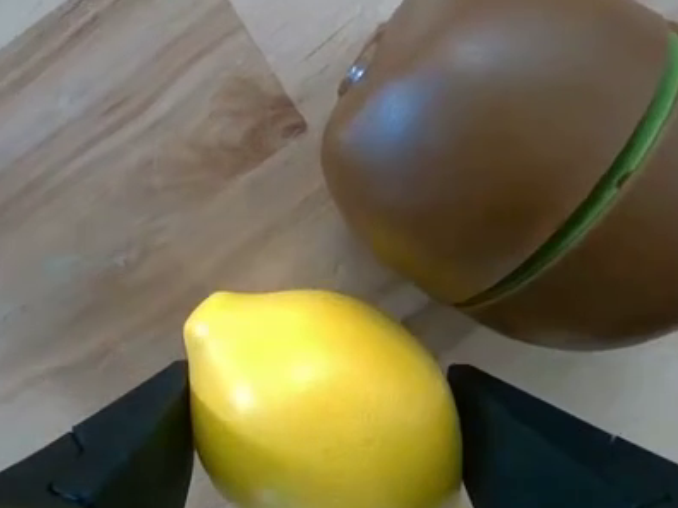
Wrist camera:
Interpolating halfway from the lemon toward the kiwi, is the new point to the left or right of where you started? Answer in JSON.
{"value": "right"}
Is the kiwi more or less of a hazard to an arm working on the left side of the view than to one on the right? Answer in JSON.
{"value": "less"}
